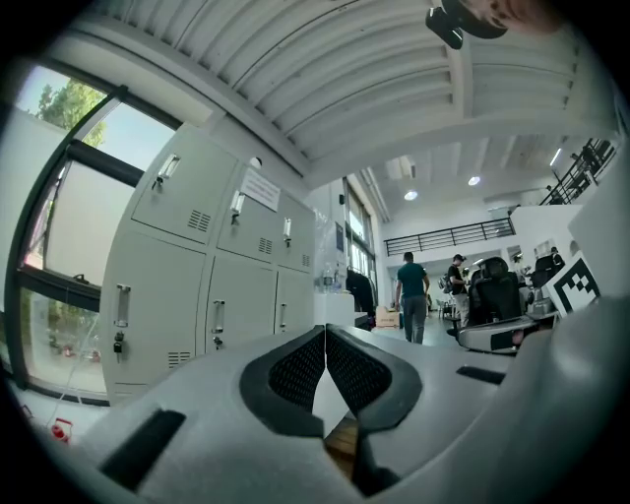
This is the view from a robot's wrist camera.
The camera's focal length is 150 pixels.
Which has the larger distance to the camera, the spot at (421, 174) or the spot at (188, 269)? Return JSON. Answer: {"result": "spot at (421, 174)"}
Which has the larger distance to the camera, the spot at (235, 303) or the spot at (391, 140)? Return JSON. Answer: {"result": "spot at (391, 140)"}
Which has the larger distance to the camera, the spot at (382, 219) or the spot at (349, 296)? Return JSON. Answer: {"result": "spot at (382, 219)"}
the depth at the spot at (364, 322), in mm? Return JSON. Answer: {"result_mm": 1704}
